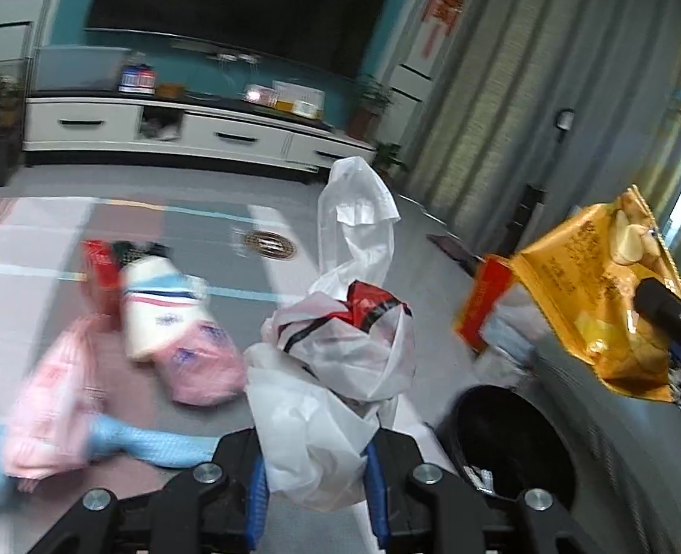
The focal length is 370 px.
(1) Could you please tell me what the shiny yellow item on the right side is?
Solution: A snack packet
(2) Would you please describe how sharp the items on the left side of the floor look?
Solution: Somewhat blurry
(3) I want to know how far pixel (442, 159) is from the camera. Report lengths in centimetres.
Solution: 262.4 centimeters
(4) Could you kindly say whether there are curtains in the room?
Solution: Yes, there are
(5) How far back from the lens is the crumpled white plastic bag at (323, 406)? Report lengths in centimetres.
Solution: 9.3 centimeters
